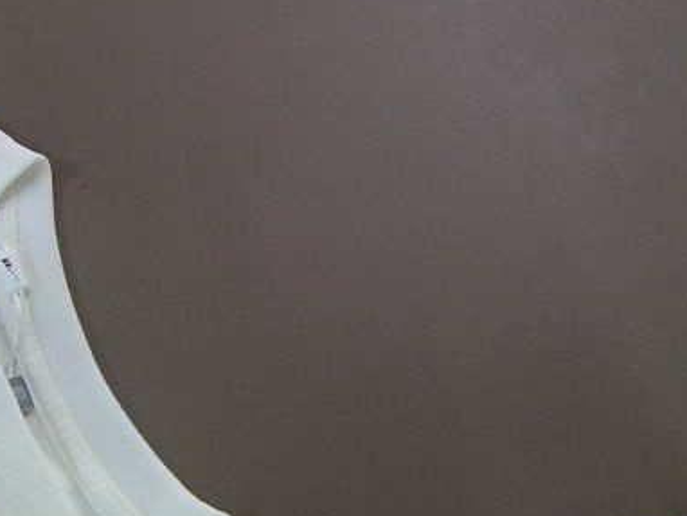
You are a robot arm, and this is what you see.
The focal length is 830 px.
The point at (569, 114) from the point at (139, 222), distance in cm? A rough figure will do.
17cm or so.

How far away does the point at (317, 380) sit from the point where this was shot in cm? A rough figure will do.
The camera is 30cm from the point at (317, 380).

Straight-line distance, the point at (317, 380) to the point at (227, 286) in cm? A rough figure will do.
The distance is about 5cm.

